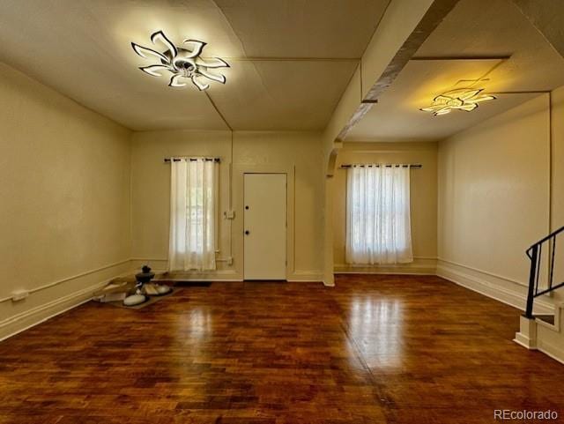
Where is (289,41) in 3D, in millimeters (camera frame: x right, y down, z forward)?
(63, -1426, 2322)

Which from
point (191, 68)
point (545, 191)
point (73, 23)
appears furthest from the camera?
point (545, 191)

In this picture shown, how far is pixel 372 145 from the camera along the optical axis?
535cm

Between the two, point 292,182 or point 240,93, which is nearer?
point 240,93

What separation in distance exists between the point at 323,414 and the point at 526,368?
173cm

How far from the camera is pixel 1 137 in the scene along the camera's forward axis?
2656 mm

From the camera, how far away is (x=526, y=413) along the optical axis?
166cm

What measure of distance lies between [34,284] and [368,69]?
4.03 meters

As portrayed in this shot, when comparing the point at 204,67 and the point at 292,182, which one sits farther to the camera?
the point at 292,182

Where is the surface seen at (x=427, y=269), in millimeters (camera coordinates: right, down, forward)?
(2815, 1106, 5348)

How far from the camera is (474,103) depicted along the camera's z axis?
319 centimetres

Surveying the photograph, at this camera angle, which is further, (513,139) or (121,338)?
(513,139)

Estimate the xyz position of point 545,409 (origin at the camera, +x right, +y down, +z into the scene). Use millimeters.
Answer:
(1619, 1215, 1705)

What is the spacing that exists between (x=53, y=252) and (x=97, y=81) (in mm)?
2040

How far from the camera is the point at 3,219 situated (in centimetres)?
269

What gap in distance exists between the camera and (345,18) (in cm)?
203

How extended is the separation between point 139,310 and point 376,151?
15.5 feet

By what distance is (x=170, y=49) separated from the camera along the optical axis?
223 centimetres

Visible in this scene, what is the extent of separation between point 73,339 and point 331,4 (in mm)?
3578

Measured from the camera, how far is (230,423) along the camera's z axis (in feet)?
5.15

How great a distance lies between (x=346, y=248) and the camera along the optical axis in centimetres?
528

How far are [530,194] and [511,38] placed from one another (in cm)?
215

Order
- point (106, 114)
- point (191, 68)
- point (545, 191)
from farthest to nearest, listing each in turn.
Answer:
point (106, 114) → point (545, 191) → point (191, 68)
